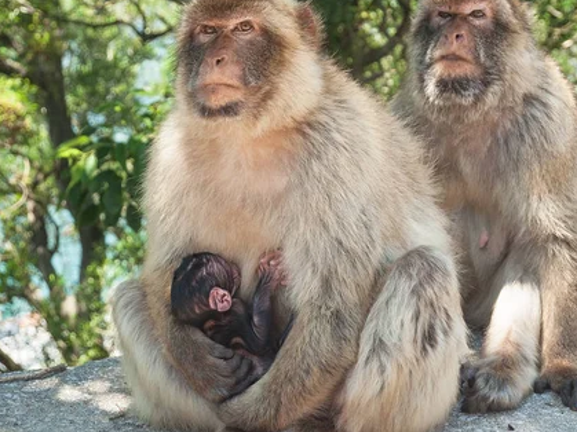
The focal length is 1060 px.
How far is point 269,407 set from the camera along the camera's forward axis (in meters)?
3.75

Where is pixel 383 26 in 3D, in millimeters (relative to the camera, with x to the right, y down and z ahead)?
(714, -1424, 7974)

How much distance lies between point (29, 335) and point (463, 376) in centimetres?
663

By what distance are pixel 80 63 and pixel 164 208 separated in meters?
7.06

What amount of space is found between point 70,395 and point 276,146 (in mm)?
1787

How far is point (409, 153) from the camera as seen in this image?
14.4 ft

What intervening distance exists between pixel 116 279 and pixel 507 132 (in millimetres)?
5413

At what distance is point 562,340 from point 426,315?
1.12m

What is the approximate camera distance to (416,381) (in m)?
3.77

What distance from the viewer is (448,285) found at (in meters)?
3.84

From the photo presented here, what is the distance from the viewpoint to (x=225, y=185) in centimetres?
391

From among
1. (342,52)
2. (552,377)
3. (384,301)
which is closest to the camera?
(384,301)

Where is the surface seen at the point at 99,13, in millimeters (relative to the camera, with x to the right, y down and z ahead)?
(-1810, -1949, 10110)

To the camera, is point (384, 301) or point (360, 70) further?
point (360, 70)

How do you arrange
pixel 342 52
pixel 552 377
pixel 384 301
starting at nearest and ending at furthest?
pixel 384 301 < pixel 552 377 < pixel 342 52

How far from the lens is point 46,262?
10979 millimetres

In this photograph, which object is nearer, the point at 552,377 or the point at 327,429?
the point at 327,429

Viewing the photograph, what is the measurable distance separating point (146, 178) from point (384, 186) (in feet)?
3.18

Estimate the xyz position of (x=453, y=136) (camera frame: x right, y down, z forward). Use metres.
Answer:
(0.76, -0.36, 4.87)

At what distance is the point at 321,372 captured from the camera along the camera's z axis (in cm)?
370

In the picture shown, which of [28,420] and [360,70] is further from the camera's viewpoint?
[360,70]

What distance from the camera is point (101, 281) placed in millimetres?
9373

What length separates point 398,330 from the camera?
3701 mm
